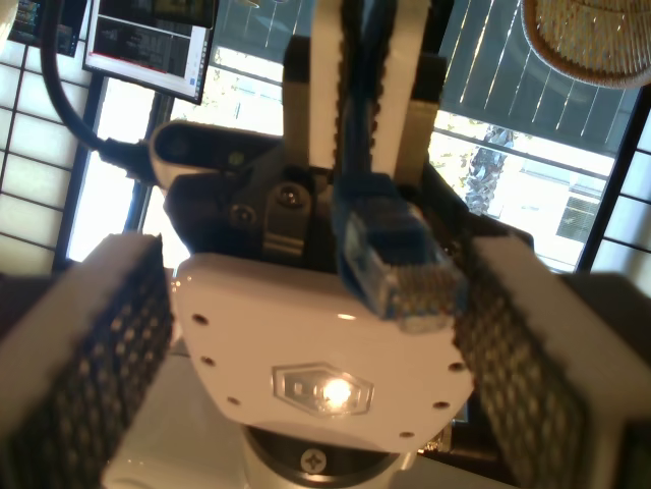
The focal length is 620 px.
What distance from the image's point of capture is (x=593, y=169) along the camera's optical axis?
8.713 ft

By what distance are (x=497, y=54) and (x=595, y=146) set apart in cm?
57.0

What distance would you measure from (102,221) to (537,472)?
10.755 ft

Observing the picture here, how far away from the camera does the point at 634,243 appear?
99.00 inches

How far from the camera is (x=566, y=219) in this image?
2.725m

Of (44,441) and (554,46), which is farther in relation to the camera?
(554,46)

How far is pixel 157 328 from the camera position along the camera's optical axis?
0.117m

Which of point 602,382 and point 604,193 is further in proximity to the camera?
point 604,193

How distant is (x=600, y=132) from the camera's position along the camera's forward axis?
263.0cm

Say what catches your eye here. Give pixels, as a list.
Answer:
- plug (397, 261)

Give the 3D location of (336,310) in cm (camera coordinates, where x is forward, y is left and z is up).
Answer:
(14.5, -0.3, -1.4)

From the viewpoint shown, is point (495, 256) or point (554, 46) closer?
point (495, 256)

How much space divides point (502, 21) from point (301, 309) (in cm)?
280.0

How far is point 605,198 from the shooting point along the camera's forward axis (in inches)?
98.68

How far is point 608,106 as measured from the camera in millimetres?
2598

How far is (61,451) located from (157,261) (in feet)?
0.160

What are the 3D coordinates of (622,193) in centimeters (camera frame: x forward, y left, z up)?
(247.4, -118.3, 21.9)

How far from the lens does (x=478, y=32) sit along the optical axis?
8.840ft
